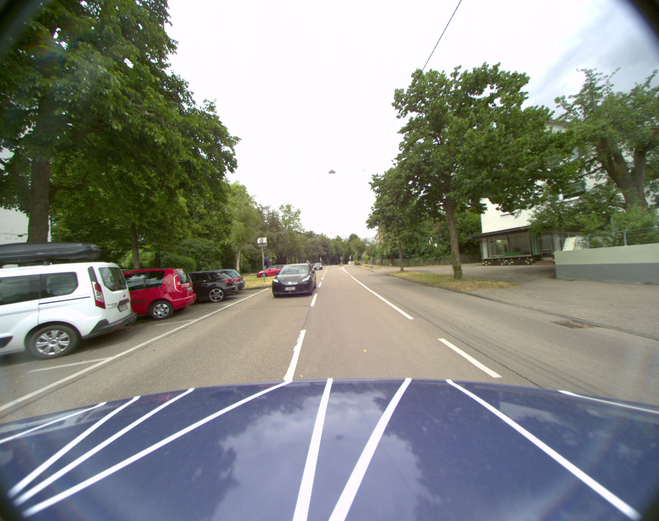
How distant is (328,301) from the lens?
9.69m

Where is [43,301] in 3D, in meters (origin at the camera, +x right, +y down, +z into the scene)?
(-5.35, 0.71, 4.32)

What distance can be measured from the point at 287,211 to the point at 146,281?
50567 millimetres

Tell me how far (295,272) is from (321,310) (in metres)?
5.82

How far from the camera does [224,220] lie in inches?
1282

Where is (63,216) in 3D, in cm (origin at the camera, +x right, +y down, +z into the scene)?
(-1330, -234, 1151)

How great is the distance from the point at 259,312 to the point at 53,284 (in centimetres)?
486

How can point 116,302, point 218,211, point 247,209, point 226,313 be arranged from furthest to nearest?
1. point 218,211
2. point 247,209
3. point 226,313
4. point 116,302

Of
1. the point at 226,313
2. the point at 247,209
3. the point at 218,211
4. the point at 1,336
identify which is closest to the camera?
the point at 1,336

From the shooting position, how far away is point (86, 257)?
15.7ft

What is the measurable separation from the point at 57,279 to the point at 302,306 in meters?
6.23

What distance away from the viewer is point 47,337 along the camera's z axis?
423cm

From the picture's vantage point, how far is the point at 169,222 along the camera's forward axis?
1929 cm

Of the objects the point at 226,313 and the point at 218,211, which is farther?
the point at 218,211

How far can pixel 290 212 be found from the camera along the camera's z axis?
53293mm

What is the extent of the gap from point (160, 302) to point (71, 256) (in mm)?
2698

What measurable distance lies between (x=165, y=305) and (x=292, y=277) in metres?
4.90

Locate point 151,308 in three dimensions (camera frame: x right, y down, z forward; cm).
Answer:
(-551, 141, 713)

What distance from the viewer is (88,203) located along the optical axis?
1217cm

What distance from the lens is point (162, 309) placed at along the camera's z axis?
705 centimetres

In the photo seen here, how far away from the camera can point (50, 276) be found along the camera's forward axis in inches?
174

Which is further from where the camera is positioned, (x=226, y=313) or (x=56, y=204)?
(x=56, y=204)

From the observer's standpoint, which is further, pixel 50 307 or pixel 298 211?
pixel 298 211
